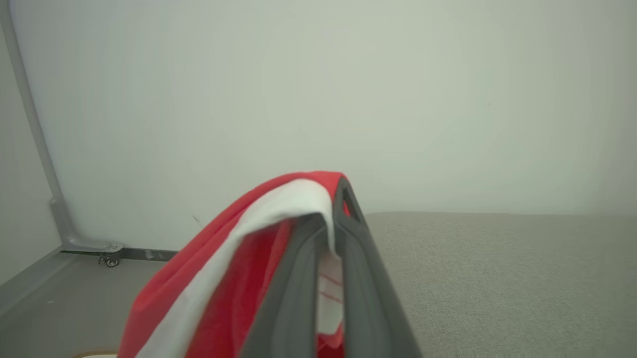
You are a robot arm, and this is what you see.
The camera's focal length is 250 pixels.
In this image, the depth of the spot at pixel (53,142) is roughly 76.7cm.
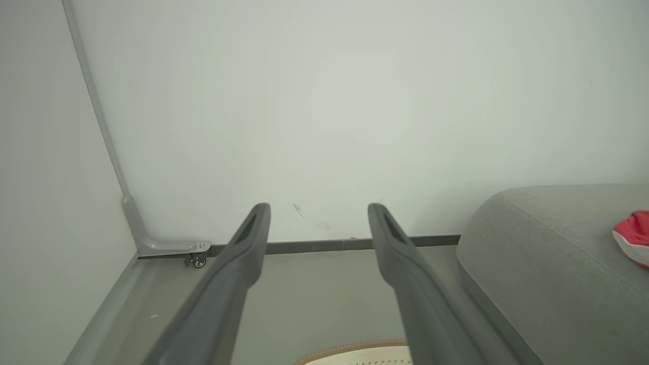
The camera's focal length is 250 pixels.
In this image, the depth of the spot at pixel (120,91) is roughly 60.1cm.
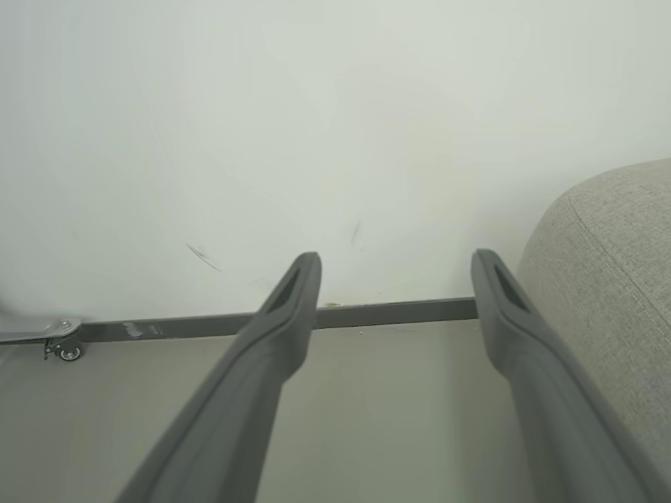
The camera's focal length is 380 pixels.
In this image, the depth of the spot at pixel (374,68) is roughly 48.3cm.
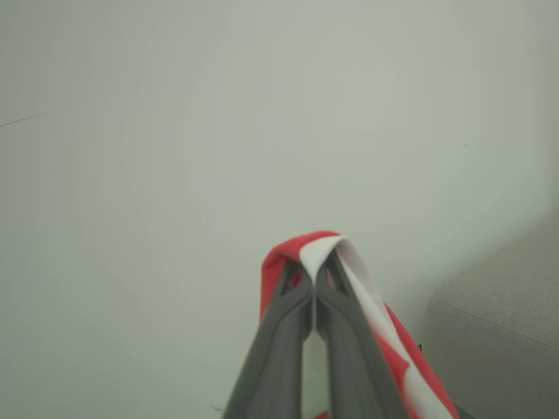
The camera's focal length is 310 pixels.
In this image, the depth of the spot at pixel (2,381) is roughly 57.9cm.
